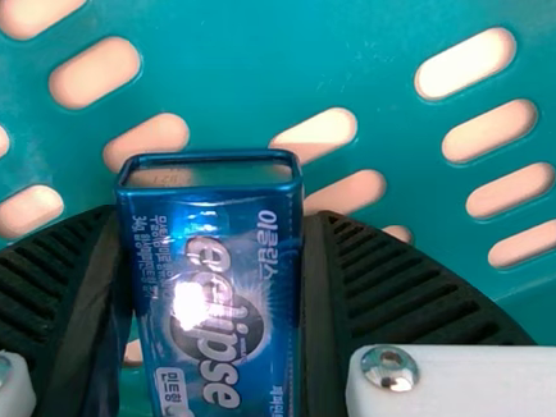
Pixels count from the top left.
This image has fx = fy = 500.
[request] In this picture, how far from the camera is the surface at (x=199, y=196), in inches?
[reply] 4.1
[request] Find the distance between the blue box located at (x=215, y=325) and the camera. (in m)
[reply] 0.117
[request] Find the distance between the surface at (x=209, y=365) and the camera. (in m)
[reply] 0.122
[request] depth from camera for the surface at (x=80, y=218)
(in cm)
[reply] 11.5
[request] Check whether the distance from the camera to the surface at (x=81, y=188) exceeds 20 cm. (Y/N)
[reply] N
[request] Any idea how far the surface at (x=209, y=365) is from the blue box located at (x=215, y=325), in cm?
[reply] 1.2
